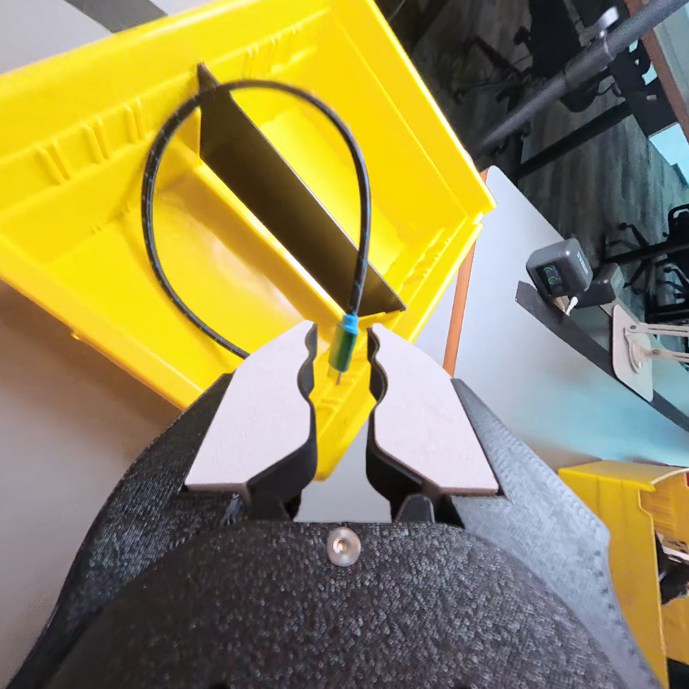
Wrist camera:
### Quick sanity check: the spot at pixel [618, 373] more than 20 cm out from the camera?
Yes.

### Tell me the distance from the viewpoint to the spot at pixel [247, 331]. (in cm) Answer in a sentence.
The camera sees the spot at pixel [247, 331] at a depth of 24.3 cm.

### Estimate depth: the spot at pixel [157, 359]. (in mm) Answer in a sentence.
Measured from the camera, the spot at pixel [157, 359] is 167 mm away.

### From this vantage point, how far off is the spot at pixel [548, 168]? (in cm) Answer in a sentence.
In this image, the depth of the spot at pixel [548, 168] is roughly 213.9 cm.

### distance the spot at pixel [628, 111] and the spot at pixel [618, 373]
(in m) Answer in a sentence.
From the spot at pixel [628, 111] to the spot at pixel [618, 373] it is 1.697 m.

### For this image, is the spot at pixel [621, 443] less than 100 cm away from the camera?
Yes.

